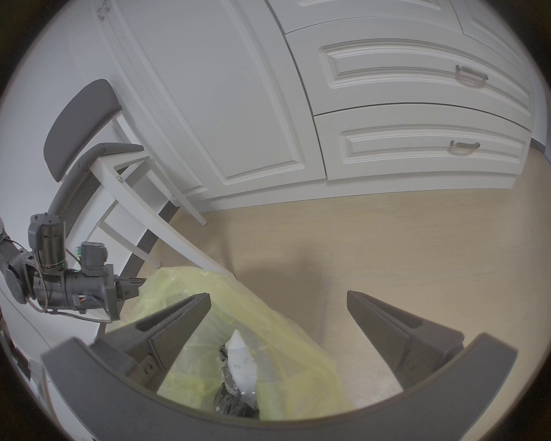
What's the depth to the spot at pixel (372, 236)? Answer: Approximately 0.336 m
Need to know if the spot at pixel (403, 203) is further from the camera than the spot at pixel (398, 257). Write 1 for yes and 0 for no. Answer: 1
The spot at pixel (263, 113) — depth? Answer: Approximately 0.304 m
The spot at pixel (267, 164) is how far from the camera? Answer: Approximately 0.423 m
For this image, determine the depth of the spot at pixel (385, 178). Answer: Approximately 0.354 m
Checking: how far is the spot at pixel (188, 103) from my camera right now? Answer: Approximately 0.303 m
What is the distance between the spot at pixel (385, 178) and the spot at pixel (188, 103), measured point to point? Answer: Approximately 0.583 m
